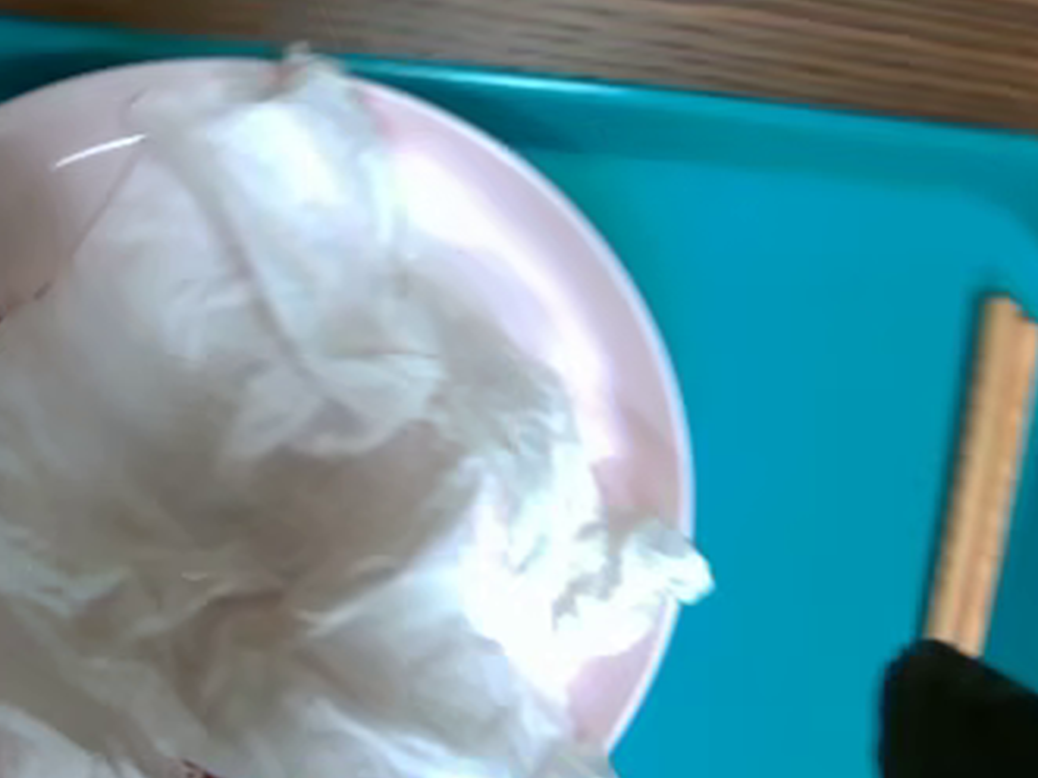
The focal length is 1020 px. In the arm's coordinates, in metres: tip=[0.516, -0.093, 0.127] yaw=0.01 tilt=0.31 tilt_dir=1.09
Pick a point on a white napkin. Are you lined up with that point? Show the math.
White napkin: pixel (236, 478)
Where the gripper would land: (330, 407)
Offset right in the picture: about -0.018 m
Offset up in the picture: about -0.012 m
Picture right, in the arm's axes = (cos(yaw), sin(yaw)) = (cos(0.01), sin(0.01)) = (1.000, 0.010)
Picture up, in the arm's axes = (-sin(yaw), cos(yaw)) = (-0.010, 1.000)
Move = offset right * picture right + offset up * picture up = -0.018 * (1.000, 0.010) + (-0.012) * (-0.010, 1.000) = (-0.018, -0.012) m
Target = tip + move = (0.516, -0.093) + (-0.018, -0.012) = (0.498, -0.105) m
Distance to move = sqrt((-0.018)^2 + (-0.012)^2) = 0.022 m
Lined up (within 0.02 m)? 0.022 >= 0.02, so no
